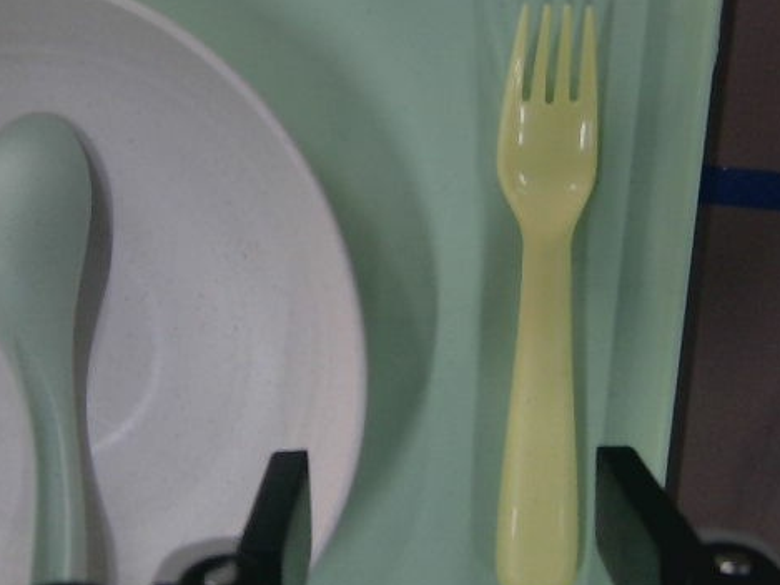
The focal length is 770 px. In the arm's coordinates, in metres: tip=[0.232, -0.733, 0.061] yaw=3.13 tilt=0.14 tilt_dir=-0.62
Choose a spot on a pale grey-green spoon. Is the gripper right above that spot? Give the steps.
Pale grey-green spoon: at (30, 191)
Going straight down, the gripper lands at: (462, 413)
Offset right in the picture ≈ -0.112 m
Offset up in the picture ≈ 0.064 m
Picture right, in the arm's axes = (cos(yaw), sin(yaw)) = (cos(3.13), sin(3.13)) = (-1.000, 0.012)
Picture up, in the arm's axes = (-sin(yaw), cos(yaw)) = (-0.012, -1.000)
Move = offset right * picture right + offset up * picture up = -0.112 * (-1.000, 0.012) + 0.064 * (-0.012, -1.000) = (0.111, -0.065) m
Goal = tip + move = (0.232, -0.733) + (0.111, -0.065) = (0.343, -0.798) m
Distance to move = sqrt(0.111^2 + (-0.065)^2) = 0.129 m
Lined up (within 0.02 m)? 0.129 >= 0.02, so no
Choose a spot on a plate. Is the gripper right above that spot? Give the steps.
Plate: at (222, 339)
Going straight down, the gripper lands at: (462, 413)
Offset right in the picture ≈ -0.066 m
Offset up in the picture ≈ 0.021 m
Picture right, in the arm's axes = (cos(yaw), sin(yaw)) = (cos(3.13), sin(3.13)) = (-1.000, 0.012)
Picture up, in the arm's axes = (-sin(yaw), cos(yaw)) = (-0.012, -1.000)
Move = offset right * picture right + offset up * picture up = -0.066 * (-1.000, 0.012) + 0.021 * (-0.012, -1.000) = (0.066, -0.022) m
Goal = tip + move = (0.232, -0.733) + (0.066, -0.022) = (0.298, -0.755) m
Distance to move = sqrt(0.066^2 + (-0.022)^2) = 0.070 m
Lined up (within 0.02 m)? 0.070 >= 0.02, so no
